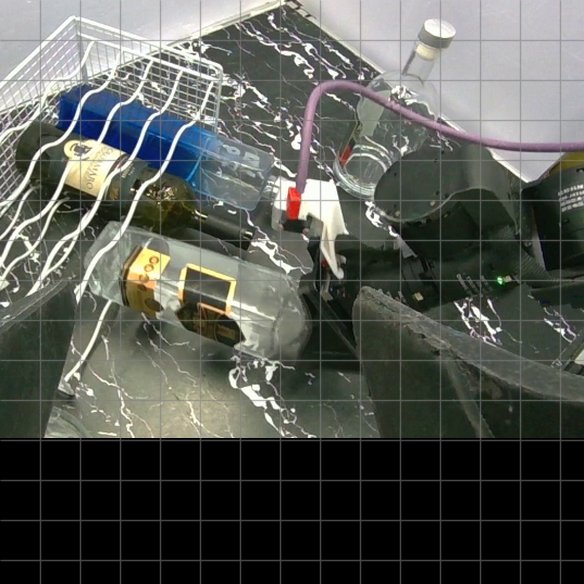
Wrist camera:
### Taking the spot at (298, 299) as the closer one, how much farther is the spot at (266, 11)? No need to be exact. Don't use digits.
Nineteen inches

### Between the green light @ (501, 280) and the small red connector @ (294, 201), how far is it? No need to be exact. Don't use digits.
Six inches

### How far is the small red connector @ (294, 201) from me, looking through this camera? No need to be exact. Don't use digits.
Fourteen inches

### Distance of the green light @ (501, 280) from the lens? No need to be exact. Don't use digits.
Thirteen inches

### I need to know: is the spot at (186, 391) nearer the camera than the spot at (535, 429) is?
No

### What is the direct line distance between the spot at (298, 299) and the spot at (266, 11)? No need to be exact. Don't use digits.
Twenty-six inches

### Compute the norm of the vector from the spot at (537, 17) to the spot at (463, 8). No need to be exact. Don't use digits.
Four inches

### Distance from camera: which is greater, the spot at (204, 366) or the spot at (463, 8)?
The spot at (463, 8)

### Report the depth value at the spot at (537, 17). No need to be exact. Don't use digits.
Twenty-seven inches

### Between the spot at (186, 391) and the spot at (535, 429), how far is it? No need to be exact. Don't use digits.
Eighteen inches

